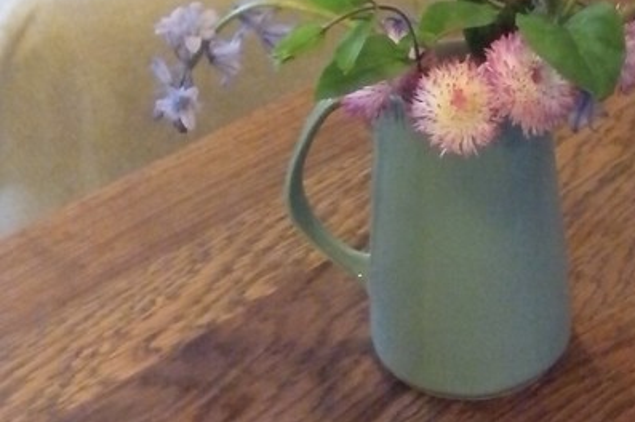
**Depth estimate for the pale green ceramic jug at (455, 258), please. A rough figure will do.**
Roughly 110 centimeters from the viewpoint.

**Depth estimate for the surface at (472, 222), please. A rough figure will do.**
Roughly 109 centimeters from the viewpoint.

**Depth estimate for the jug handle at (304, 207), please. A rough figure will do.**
Roughly 114 centimeters from the viewpoint.

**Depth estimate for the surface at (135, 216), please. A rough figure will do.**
Roughly 129 centimeters from the viewpoint.

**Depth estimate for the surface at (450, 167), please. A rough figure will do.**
Roughly 109 centimeters from the viewpoint.

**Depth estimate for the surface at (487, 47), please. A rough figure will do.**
Roughly 108 centimeters from the viewpoint.

